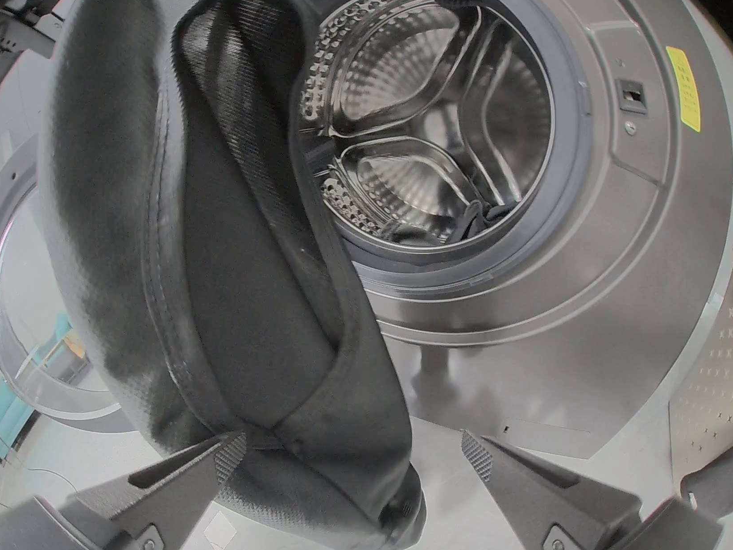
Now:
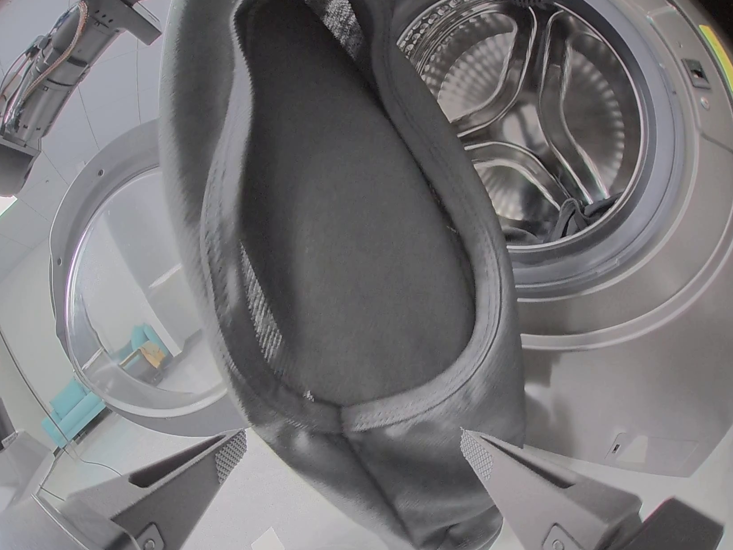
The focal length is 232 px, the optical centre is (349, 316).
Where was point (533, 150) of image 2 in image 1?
[450, 149]
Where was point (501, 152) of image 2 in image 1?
[418, 147]
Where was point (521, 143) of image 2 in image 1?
[439, 141]
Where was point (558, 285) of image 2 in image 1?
[439, 290]
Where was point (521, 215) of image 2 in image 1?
[436, 209]
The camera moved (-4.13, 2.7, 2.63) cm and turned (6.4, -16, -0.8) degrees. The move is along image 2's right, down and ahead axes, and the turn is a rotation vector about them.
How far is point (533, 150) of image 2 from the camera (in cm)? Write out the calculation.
In image 1: (450, 149)
Lens distortion: too large to triangulate
Estimated depth ≈ 28.5 cm
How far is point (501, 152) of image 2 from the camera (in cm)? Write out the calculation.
In image 1: (418, 147)
Lens distortion: too large to triangulate
Estimated depth ≈ 32.9 cm
